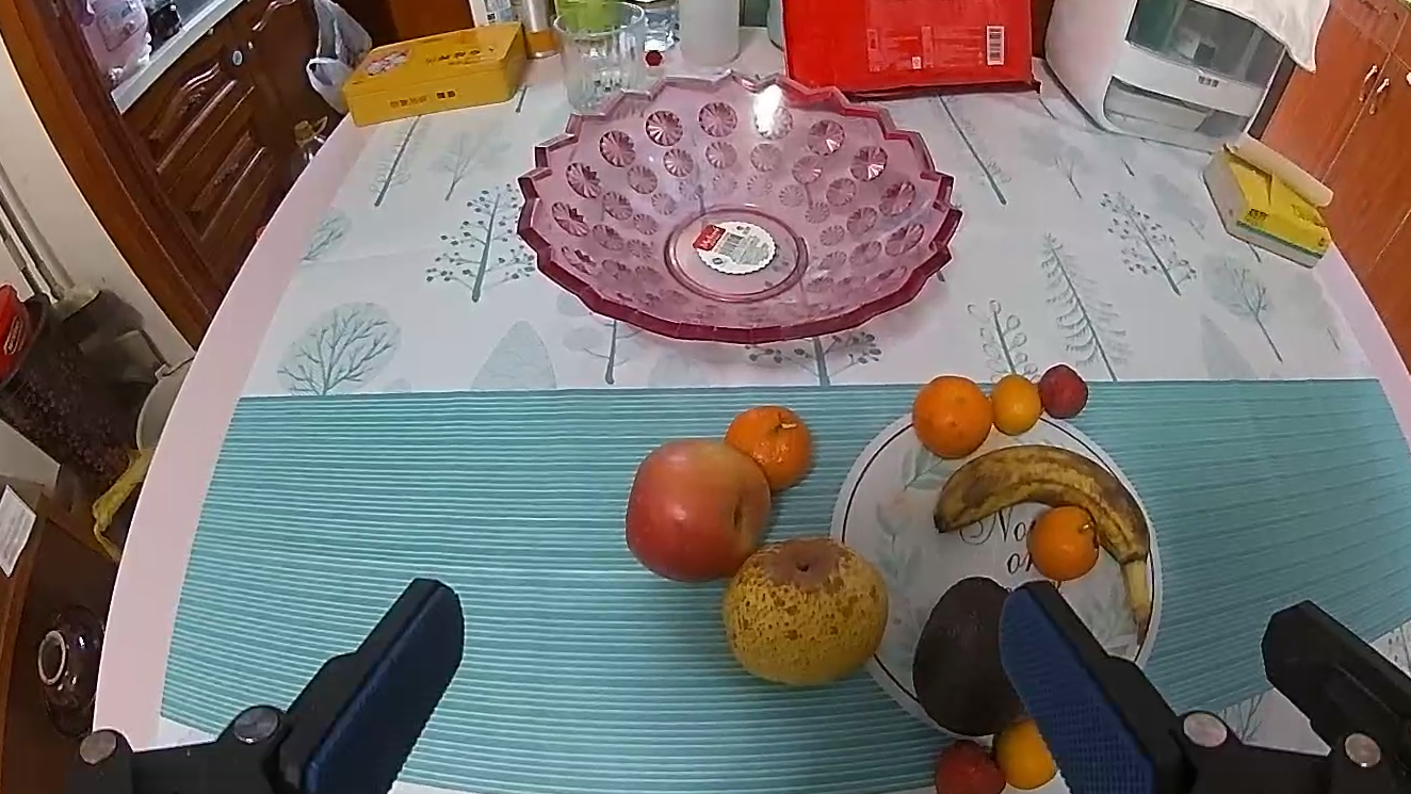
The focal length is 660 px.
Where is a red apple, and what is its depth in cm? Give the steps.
Pixel: (701, 496)
Edges: (698, 439), (698, 580)
Apparent size = 580 - 439 = 141 px
True size ≈ 6.4 cm
Distance from the camera = focal length × true size / apparent size = 660 × 6.4 / 141 = 30.0 cm
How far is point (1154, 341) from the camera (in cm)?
41.8
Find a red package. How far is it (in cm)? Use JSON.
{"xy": [873, 14], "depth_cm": 50.6}
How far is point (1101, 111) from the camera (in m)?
0.562
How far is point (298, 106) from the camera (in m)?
1.364
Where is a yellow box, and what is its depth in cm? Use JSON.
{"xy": [470, 67], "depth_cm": 54.3}
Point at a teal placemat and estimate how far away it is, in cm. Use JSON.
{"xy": [600, 683], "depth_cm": 29.0}
